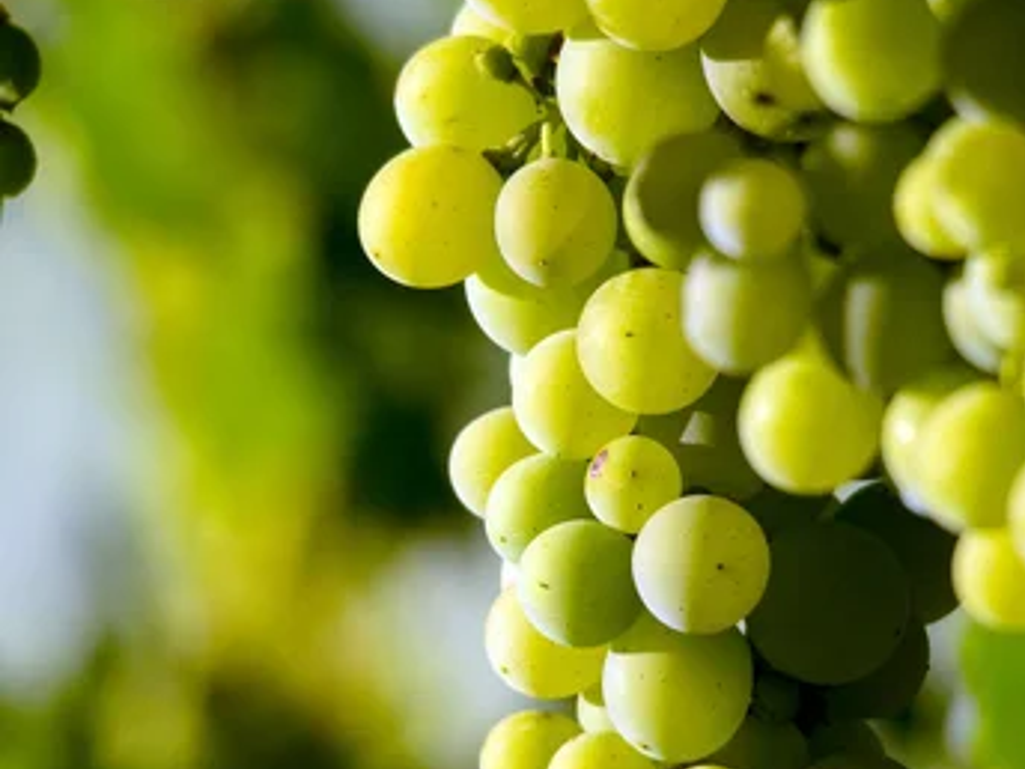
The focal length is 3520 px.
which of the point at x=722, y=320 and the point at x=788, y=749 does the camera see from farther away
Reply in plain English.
Of the point at x=722, y=320 and the point at x=788, y=749, the one farther from the camera is the point at x=788, y=749.

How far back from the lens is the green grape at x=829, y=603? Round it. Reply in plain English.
The photo places the green grape at x=829, y=603 at a depth of 35 cm.

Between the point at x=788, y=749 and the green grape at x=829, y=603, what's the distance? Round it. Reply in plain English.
The distance from the point at x=788, y=749 to the green grape at x=829, y=603 is 2 cm.

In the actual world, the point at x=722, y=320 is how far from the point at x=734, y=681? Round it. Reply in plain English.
The point at x=734, y=681 lies at a distance from the point at x=722, y=320 of about 6 cm.

